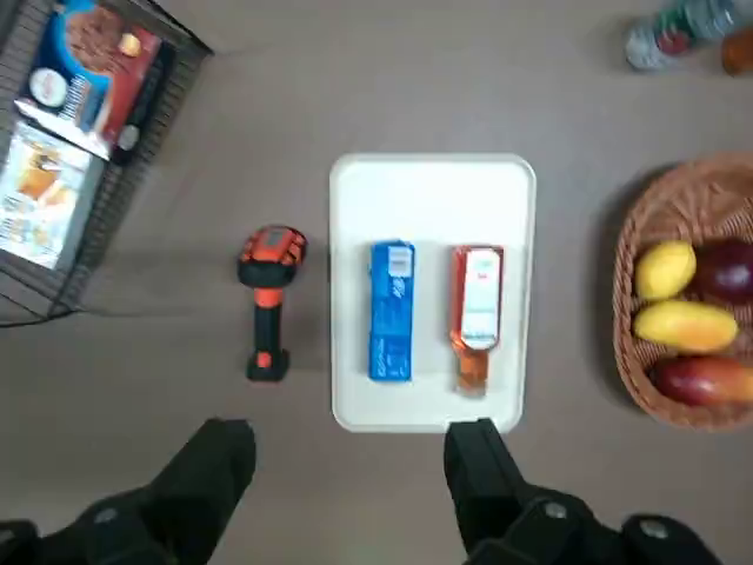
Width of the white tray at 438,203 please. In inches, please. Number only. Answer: 10.6
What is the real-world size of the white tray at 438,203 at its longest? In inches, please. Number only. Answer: 15.1
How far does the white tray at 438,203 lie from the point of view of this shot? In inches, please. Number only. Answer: 23.6
